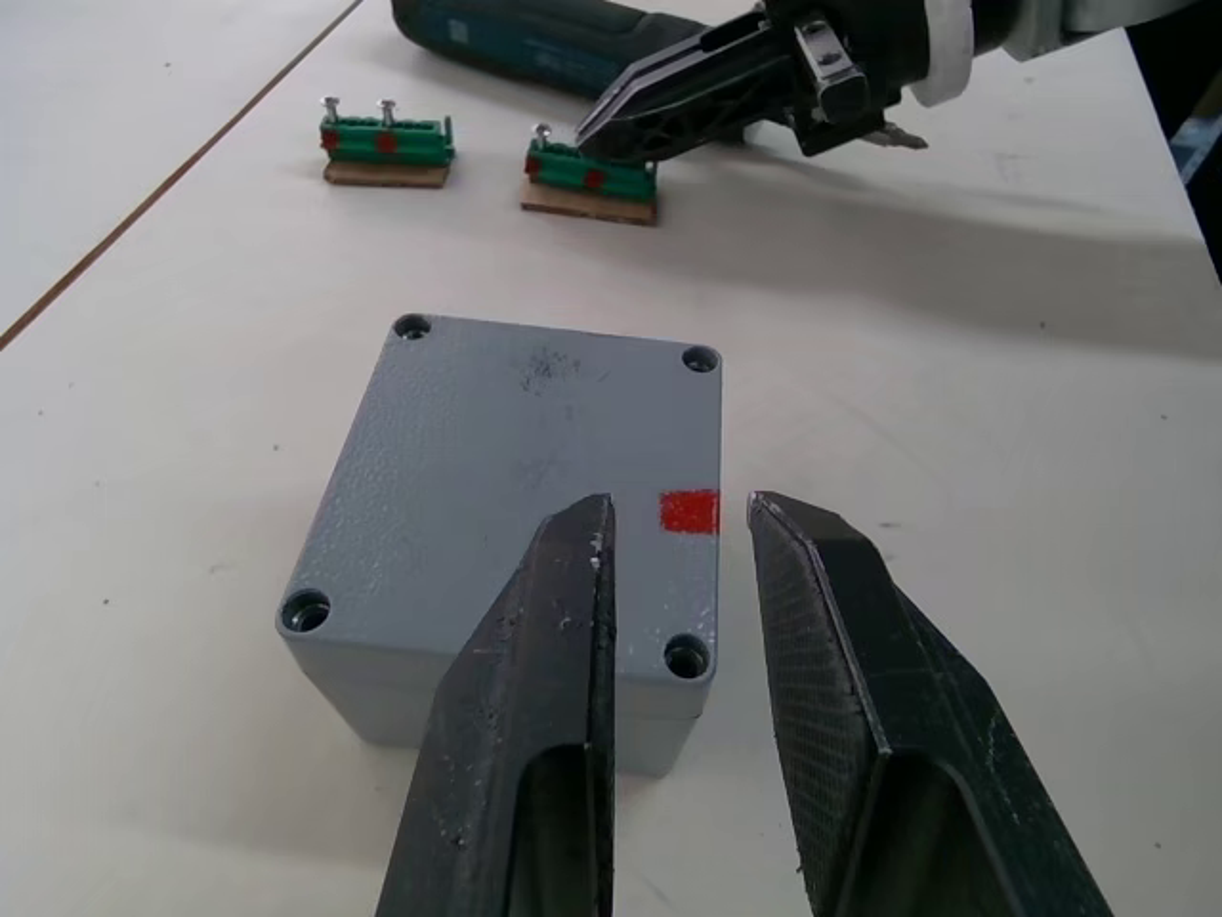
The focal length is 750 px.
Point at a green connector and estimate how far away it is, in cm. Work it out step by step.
Position in the image: (554, 163)
Edge pixels: (527, 150), (655, 194)
Size in the image = sqrt((655 - 527)^2 + (194 - 150)^2) = 135 px
Actual size ≈ 4.8 cm
Distance = focal length * actual size / size in the image = 750 * 4.8 / 135 = 26.7 cm
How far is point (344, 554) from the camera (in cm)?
12.6
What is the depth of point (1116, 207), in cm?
30.4
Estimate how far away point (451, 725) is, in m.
0.06
